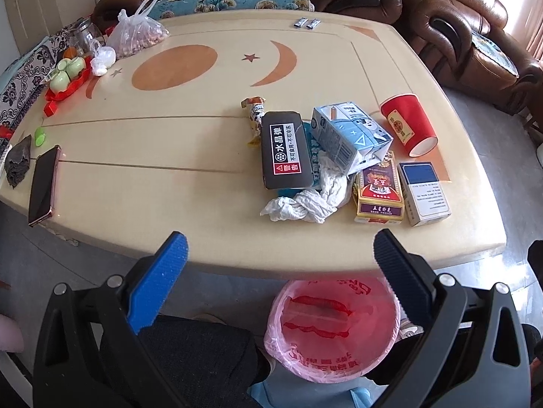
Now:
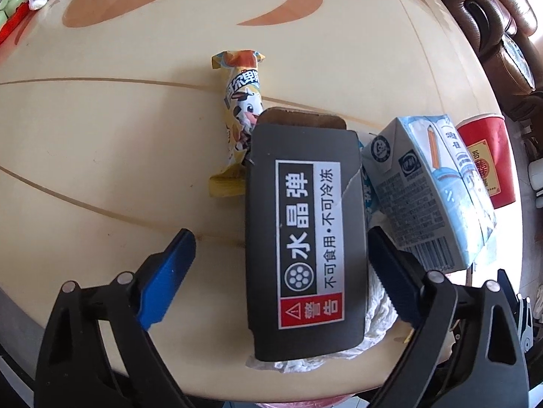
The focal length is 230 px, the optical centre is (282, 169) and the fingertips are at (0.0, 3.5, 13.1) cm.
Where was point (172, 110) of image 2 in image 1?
[225, 127]
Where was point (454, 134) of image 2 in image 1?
[353, 107]
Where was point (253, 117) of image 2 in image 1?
[261, 117]
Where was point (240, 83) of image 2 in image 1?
[255, 109]
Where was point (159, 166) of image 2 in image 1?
[223, 148]
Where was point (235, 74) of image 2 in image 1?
[252, 106]
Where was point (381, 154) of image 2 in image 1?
[314, 125]
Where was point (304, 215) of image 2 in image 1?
[281, 139]
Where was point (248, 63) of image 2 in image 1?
[258, 101]
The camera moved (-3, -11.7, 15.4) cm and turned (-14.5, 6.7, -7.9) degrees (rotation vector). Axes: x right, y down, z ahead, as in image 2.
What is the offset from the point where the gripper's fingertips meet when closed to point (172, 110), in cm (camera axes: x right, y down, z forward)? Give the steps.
Same point in image 1: (225, 127)
Lens distortion: large, but it has little effect on this depth
Without the rotation = (225, 127) rotated by (14.5, -6.7, 7.9) degrees = (200, 49)
Shift in y = 49 - 110 = -61 px
Pixels from centre = 49 - 169 = -120 px
Depth = (focal length * move down - pixels from centre * move ahead) / shift = (230 * (-11.7) - (-120) * 15.4) / (-61) = (-2691 - (-1848)) / (-61) = -843 / (-61) = 13.8 cm
Right of the camera ~ -7.4 cm
Down from the camera ~ -3.9 cm
From the fingertips = (right, down, depth) - fingertips = (-7.4, -3.9, 13.8) - (0.0, 3.5, 13.1) = (-7.4, -7.4, 0.7) cm
Would closing now pinch that exact spot? no
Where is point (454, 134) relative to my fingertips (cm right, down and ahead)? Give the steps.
Same point in image 1: (353, 107)
Lens distortion: too large to triangulate
Depth ~ 11.2 cm
Right of the camera ~ 10.7 cm
Down from the camera ~ -2.1 cm
From the fingertips = (right, down, depth) - fingertips = (10.7, -2.1, 11.2) - (0.0, 3.5, 13.1) = (10.7, -5.6, -1.9) cm
Would closing now pinch that exact spot? no
